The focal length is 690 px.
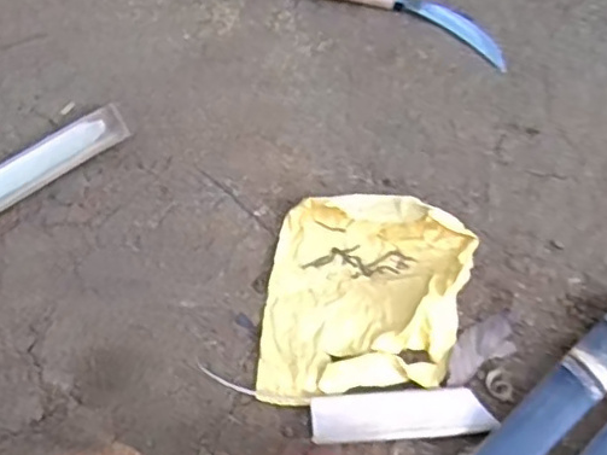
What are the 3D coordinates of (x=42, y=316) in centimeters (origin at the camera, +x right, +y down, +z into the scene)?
(-20.5, 7.0, 55.0)

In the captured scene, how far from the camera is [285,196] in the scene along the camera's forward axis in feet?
1.932

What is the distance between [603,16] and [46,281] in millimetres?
549

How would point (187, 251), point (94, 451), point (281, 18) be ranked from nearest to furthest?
point (94, 451) < point (187, 251) < point (281, 18)

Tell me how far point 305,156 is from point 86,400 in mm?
262

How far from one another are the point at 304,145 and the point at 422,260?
14.2 centimetres

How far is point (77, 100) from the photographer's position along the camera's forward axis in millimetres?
618

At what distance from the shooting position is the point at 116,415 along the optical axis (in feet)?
1.708

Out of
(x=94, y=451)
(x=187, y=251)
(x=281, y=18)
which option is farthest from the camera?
(x=281, y=18)

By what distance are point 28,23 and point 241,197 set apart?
0.902 ft

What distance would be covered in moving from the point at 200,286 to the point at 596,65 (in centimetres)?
40.2

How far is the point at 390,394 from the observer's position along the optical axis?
0.518 metres

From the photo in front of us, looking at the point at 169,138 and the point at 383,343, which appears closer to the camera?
the point at 383,343

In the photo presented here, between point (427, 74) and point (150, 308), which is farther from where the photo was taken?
point (427, 74)

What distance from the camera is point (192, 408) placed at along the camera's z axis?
0.522 meters

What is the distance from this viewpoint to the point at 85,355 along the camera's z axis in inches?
21.15

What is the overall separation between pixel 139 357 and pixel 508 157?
13.55 inches

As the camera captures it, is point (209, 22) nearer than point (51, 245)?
No

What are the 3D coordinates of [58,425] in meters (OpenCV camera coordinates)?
(-0.181, 0.146, 0.518)

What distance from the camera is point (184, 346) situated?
538 millimetres

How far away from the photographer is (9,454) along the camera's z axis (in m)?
0.512

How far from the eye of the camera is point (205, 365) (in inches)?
20.99

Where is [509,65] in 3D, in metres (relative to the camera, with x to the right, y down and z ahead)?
(0.185, -0.145, 0.619)
